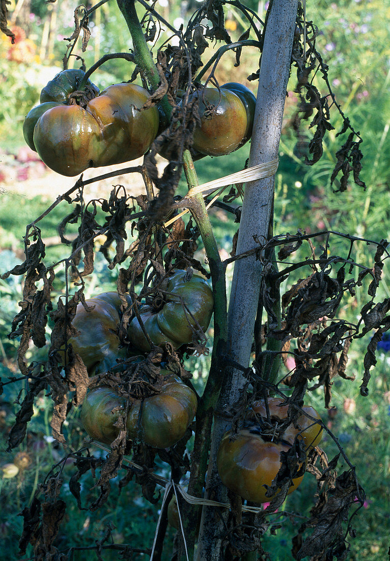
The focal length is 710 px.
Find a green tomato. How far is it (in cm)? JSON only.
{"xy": [174, 313], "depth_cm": 59.2}
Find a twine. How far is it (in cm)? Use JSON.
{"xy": [180, 489], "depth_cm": 64.3}
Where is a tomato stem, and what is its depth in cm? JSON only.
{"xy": [102, 61], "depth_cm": 55.3}
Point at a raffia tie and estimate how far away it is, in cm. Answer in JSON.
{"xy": [229, 181], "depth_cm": 58.7}
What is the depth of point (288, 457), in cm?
55.6
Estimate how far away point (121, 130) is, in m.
0.543
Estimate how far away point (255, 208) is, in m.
0.618
